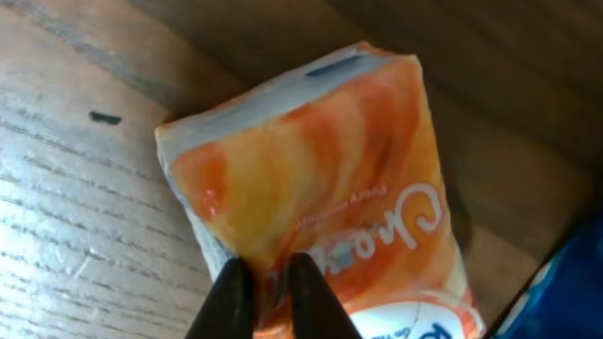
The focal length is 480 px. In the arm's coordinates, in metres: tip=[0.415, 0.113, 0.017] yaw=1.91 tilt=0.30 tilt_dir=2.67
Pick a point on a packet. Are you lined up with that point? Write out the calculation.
Packet: at (302, 170)
Going straight down, the gripper lands at: (257, 297)
Error right in the image: about 0.008 m
Error up in the image: about 0.027 m
Image right, in the arm's axes = (cos(yaw), sin(yaw)) = (cos(1.91), sin(1.91)) = (-0.333, 0.943)
Image up, in the arm's axes = (-sin(yaw), cos(yaw)) = (-0.943, -0.333)
Move = error right * image right + error up * image up = 0.008 * (-0.333, 0.943) + 0.027 * (-0.943, -0.333) = (-0.028, -0.001) m
Target = tip + move = (0.415, 0.113) + (-0.028, -0.001) = (0.387, 0.112) m
Length of the move = sqrt((-0.028)^2 + (-0.001)^2) = 0.028 m
Lined up (within 0.02 m)? 0.028 >= 0.02, so no
